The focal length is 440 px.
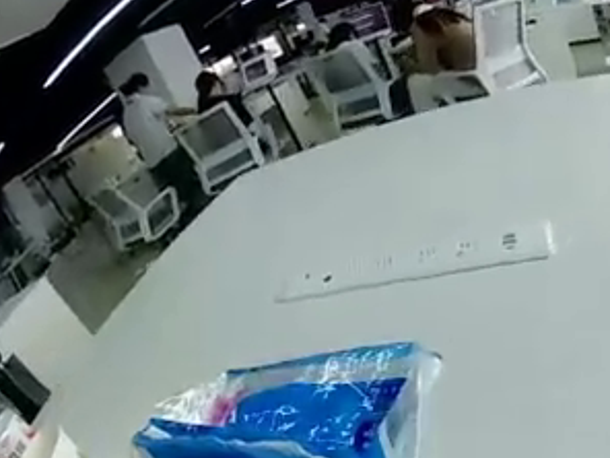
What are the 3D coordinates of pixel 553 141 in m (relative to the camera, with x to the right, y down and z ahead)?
(0.336, -0.138, 0.532)

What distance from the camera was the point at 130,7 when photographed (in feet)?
14.122

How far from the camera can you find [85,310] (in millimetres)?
3622

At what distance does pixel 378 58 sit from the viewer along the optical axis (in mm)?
2763

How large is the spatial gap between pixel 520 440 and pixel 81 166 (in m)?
5.621

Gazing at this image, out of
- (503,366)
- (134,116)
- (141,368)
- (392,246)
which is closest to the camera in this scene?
(503,366)

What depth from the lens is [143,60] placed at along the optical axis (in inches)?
176.04

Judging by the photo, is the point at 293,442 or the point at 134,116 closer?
the point at 293,442

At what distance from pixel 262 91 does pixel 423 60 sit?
5.507 feet

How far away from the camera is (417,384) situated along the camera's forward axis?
0.411 ft

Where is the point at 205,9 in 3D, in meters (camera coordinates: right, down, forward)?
(-1.257, -2.700, 4.737)

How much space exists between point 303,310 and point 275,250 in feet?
0.613

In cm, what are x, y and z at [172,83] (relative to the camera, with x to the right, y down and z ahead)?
(-148.2, -165.1, 452.2)

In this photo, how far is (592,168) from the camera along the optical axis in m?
0.428

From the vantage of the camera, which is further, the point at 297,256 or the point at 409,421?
the point at 297,256

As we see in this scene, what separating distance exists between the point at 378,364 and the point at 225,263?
0.564 m

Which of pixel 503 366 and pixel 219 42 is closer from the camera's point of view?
pixel 503 366

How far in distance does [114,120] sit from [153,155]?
1.844 m

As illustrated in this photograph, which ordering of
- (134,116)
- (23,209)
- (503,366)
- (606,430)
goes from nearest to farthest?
(606,430)
(503,366)
(134,116)
(23,209)

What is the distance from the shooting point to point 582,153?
46.8 cm

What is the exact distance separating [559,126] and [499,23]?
1800mm

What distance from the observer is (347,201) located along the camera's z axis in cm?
65.3

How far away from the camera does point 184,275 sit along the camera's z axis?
28.76 inches
